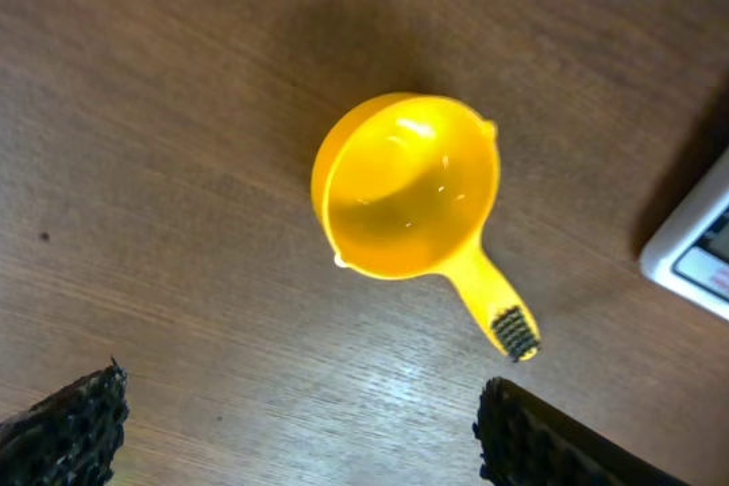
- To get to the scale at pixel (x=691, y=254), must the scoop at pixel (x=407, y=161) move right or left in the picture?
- Right
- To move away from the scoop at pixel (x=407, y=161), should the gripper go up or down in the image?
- Down
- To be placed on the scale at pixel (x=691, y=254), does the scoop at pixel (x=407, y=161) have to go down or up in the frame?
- Down
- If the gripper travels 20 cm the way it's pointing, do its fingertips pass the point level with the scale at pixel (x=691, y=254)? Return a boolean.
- True
